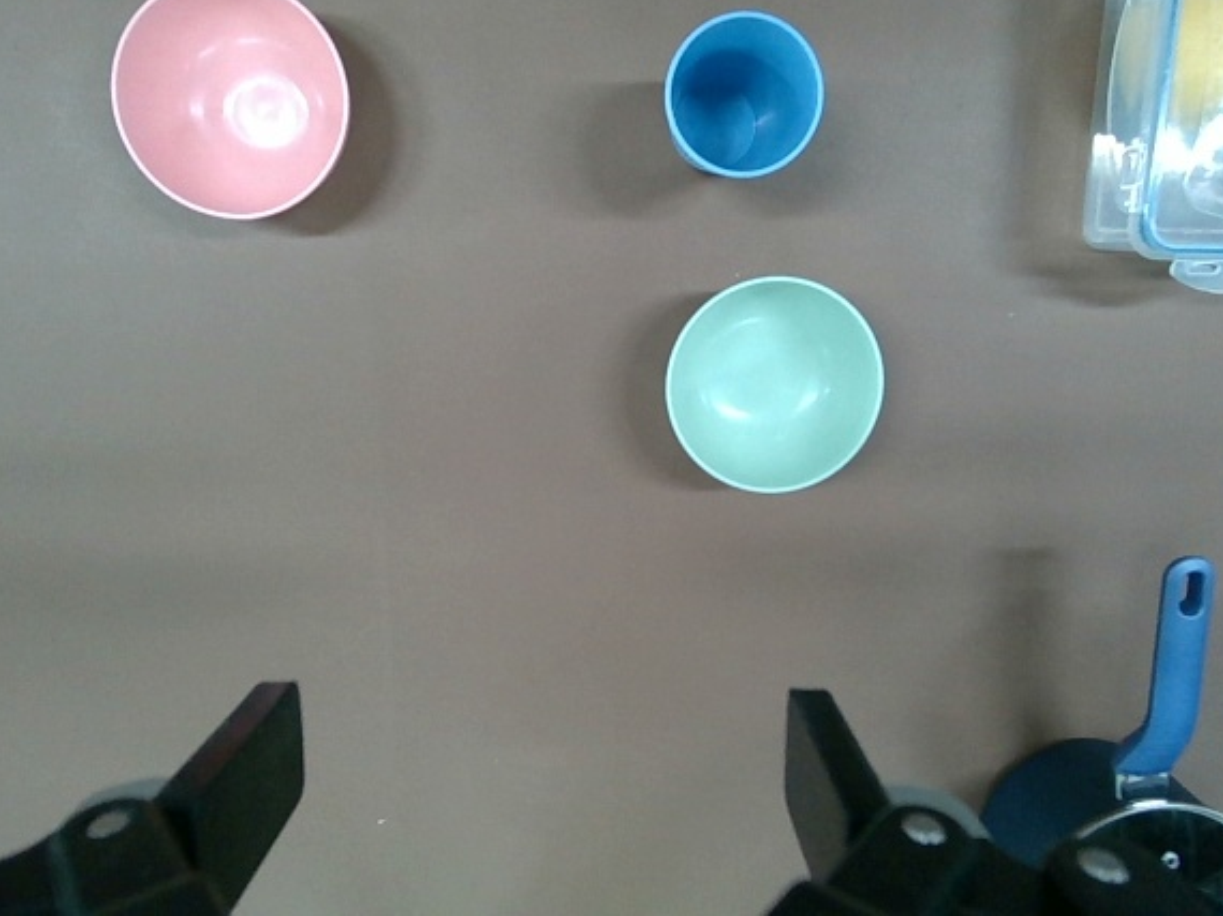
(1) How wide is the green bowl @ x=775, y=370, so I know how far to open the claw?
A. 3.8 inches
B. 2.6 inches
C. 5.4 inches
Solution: C
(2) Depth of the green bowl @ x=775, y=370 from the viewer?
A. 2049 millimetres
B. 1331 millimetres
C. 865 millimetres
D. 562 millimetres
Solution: D
